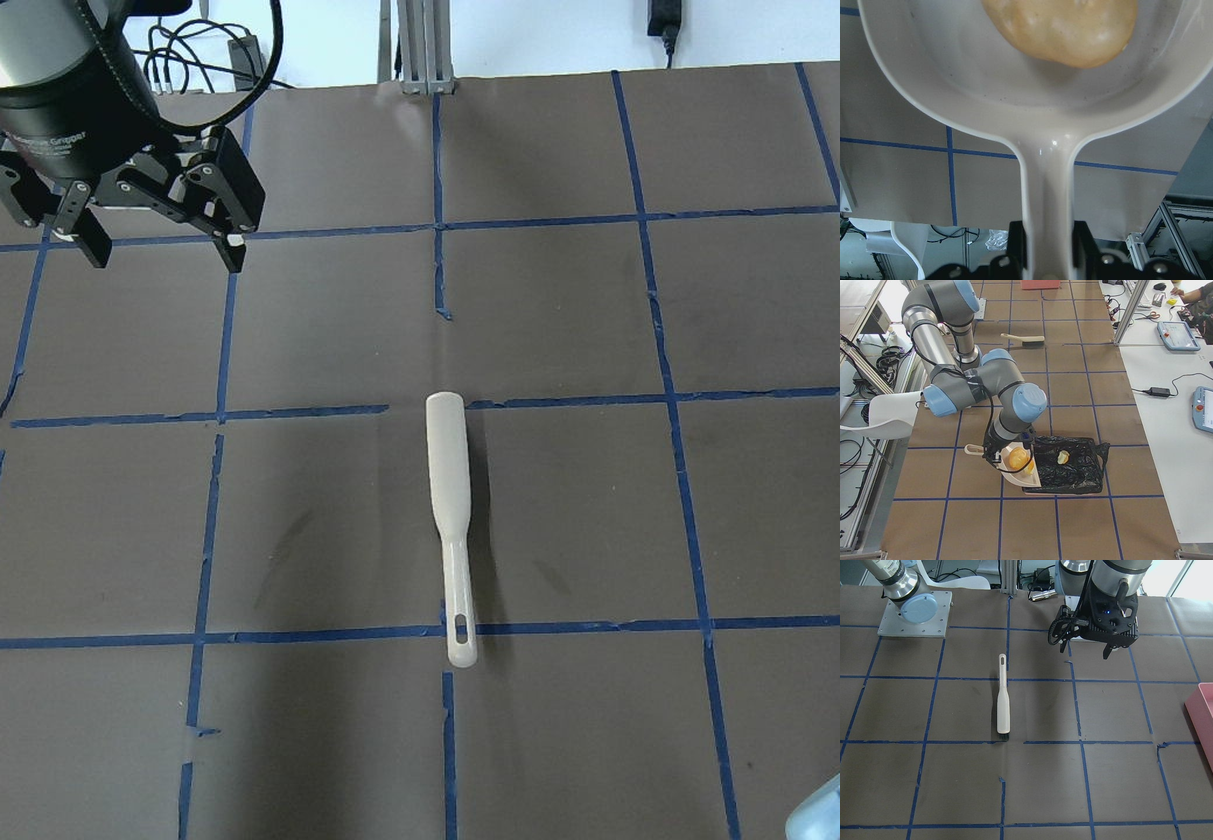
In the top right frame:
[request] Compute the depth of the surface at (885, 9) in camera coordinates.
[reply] About 0.178 meters from the camera.
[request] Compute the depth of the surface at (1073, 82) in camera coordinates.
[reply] About 0.218 meters from the camera.
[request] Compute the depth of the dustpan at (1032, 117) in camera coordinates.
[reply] About 0.191 meters from the camera.
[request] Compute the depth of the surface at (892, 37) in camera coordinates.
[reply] About 0.178 meters from the camera.
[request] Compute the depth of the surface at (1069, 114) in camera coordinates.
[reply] About 0.192 meters from the camera.
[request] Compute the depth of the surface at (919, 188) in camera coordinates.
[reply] About 0.598 meters from the camera.
